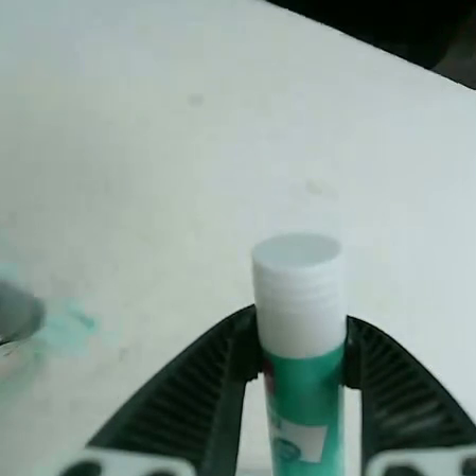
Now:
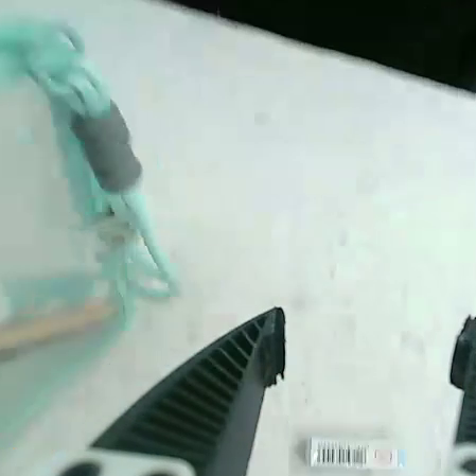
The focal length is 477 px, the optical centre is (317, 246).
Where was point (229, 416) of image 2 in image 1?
on the gripper
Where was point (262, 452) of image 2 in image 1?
out of view
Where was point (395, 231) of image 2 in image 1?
[339, 240]
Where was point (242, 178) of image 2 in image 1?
[175, 172]
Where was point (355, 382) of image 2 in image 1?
hidden
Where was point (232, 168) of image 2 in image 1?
[165, 158]
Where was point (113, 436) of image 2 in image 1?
on the gripper
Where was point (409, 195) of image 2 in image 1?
[359, 198]
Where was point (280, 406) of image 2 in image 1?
hidden
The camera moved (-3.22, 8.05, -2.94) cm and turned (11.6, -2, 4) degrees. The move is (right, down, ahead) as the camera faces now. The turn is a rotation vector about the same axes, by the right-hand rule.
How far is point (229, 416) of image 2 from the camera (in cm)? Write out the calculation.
Same point in image 1: it moves with the camera, so can't triangulate
Depth by eye ≈ 9.4 cm
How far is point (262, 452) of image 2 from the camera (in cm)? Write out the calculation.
Same point in image 1: out of view, so can't triangulate
Depth by eye ≈ 29.6 cm
